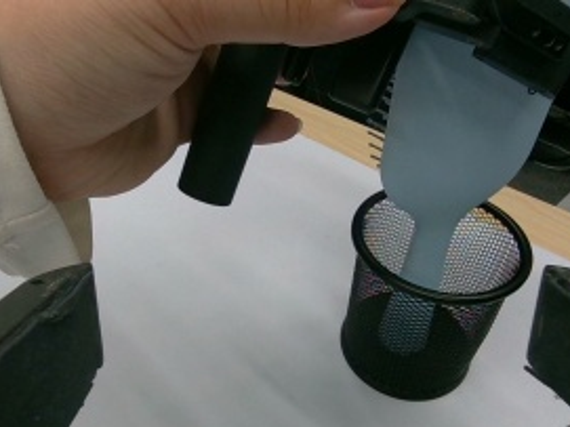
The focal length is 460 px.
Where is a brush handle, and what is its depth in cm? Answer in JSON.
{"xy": [247, 68], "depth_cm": 16.7}
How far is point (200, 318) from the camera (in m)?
0.32
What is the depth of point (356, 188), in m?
0.43
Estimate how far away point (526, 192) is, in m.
1.49
